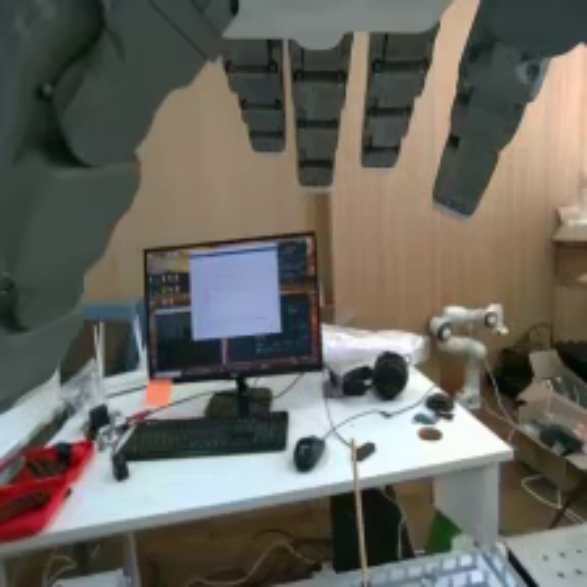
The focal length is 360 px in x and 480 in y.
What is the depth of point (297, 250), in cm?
109.4
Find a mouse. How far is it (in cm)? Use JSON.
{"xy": [307, 454], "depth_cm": 81.1}
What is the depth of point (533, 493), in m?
1.976
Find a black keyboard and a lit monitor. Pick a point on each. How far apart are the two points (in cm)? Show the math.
Black keyboard: pixel (203, 438), depth ≈ 93.9 cm
Lit monitor: pixel (171, 347), depth ≈ 109.5 cm
Gap in the image plane ≈ 21.3 cm
Depth gap = 109.5 − 93.9 = 15.6 cm
Total distance = √(gap in the image plane² + depth gap²) = √(21.3² + 15.6²) = 26.4 cm
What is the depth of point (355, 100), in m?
2.564
